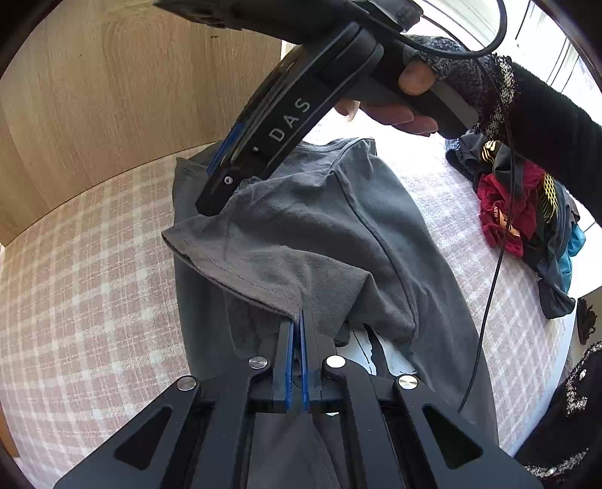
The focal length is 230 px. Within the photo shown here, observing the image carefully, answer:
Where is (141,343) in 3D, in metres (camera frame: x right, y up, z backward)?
(-0.134, -0.077, -0.156)

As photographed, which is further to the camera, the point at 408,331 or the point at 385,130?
the point at 385,130

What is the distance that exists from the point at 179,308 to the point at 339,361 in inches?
5.84

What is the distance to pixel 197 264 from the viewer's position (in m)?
0.144

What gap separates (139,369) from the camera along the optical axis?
145mm

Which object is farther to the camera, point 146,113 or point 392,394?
point 146,113

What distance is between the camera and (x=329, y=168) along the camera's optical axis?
243 mm

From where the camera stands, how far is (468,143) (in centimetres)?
33.3

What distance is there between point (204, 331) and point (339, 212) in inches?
6.35

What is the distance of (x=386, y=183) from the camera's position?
25.4cm

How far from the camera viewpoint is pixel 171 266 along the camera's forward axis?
0.628 ft

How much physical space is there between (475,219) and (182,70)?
46.7 centimetres

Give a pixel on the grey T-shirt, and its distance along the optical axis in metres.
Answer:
(301, 233), 0.196 metres

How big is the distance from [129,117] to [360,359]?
36.0 centimetres

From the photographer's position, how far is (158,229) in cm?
20.6

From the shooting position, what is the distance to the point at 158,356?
0.506 feet

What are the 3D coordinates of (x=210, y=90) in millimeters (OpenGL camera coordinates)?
(-105, 200, -216)

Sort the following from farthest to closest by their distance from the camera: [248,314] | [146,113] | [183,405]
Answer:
[146,113] → [248,314] → [183,405]
